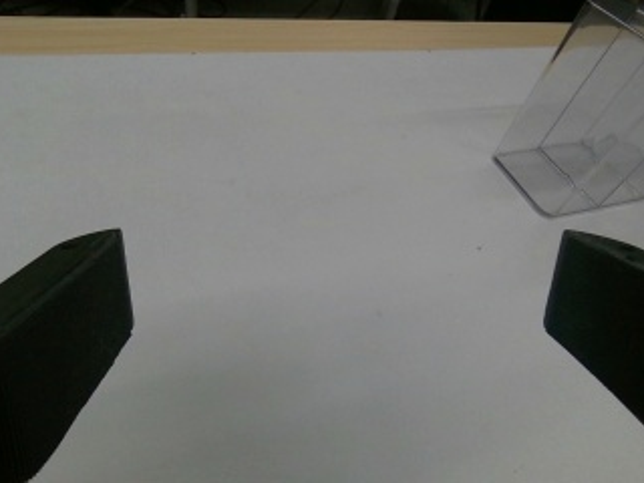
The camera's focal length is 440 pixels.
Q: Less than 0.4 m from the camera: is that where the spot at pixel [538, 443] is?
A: yes
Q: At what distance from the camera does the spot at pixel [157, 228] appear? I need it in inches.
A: 8.3 in
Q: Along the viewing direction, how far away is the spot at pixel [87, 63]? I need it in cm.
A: 28.5 cm
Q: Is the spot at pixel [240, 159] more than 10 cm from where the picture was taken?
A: yes
